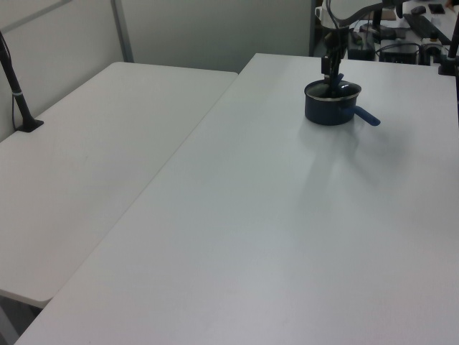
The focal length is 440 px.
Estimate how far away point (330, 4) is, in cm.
110.0
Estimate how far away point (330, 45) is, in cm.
127.2
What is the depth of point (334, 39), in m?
1.256
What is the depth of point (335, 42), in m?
1.261
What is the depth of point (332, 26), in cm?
123.0
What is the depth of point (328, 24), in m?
1.232
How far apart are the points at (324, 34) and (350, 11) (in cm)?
20.1
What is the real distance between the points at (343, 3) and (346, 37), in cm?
20.4
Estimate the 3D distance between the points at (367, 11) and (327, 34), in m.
0.212
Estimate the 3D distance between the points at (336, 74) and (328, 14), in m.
0.229
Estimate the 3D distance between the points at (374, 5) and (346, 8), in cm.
6.6
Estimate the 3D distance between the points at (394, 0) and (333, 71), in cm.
39.9
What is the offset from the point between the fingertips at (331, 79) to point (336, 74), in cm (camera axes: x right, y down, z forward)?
1.9, -1.9, 1.5
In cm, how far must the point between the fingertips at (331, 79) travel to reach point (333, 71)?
3.3
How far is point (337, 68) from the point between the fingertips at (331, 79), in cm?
3.9
